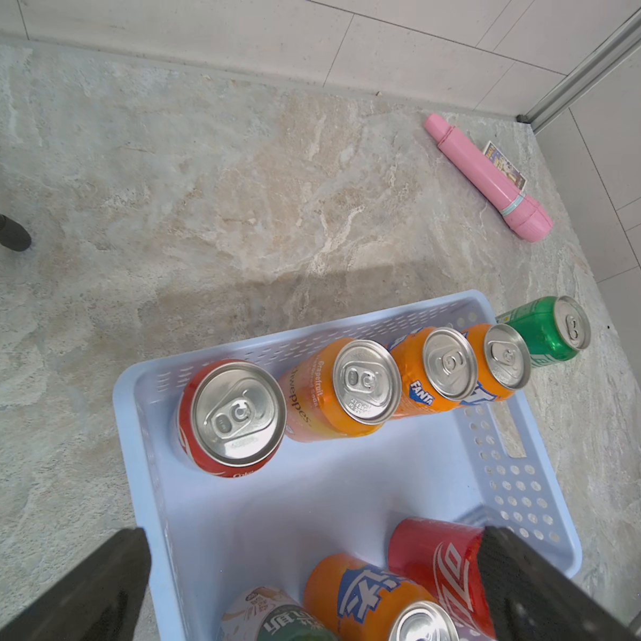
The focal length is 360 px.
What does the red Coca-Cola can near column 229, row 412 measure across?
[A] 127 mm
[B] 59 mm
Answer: [B] 59 mm
